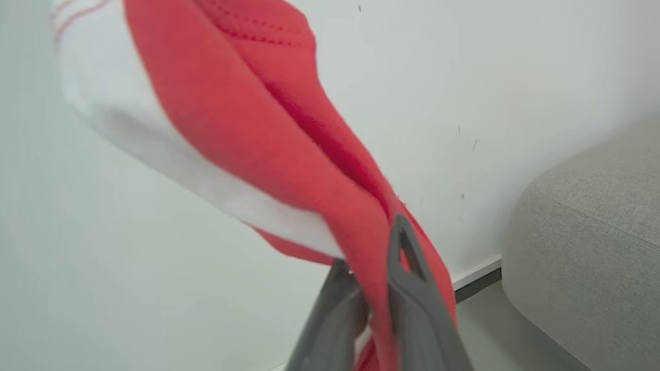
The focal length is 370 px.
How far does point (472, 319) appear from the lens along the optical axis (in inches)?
27.45

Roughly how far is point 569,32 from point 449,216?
396 mm

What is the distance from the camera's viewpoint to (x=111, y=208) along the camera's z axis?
465 millimetres

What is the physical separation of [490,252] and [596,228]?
1.056ft

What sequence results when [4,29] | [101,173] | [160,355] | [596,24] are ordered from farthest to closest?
1. [596,24]
2. [160,355]
3. [101,173]
4. [4,29]

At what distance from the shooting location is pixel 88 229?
463 millimetres

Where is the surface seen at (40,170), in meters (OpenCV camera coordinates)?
(-0.314, -0.016, 0.429)

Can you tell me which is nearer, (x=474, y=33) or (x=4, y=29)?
(x=4, y=29)

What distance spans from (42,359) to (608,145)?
0.890 metres

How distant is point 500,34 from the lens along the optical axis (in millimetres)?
575

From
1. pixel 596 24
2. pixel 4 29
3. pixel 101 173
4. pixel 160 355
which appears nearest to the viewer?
pixel 4 29

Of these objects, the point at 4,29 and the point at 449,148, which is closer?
the point at 4,29

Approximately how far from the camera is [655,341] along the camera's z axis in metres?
0.352

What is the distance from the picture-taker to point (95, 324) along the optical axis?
1.635 ft

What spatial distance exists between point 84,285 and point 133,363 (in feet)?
0.466

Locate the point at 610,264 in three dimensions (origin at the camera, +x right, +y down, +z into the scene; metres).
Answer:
(0.345, 0.096, 0.399)

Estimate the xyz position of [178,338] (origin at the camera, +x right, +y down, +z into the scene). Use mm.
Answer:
(-221, 224, 546)

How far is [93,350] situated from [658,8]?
1.168 metres

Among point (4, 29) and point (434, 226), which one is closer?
point (4, 29)

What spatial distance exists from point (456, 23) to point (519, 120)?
22.8 centimetres

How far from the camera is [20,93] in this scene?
0.403 meters

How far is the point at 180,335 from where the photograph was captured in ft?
1.791

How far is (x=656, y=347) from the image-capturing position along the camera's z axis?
0.352 metres
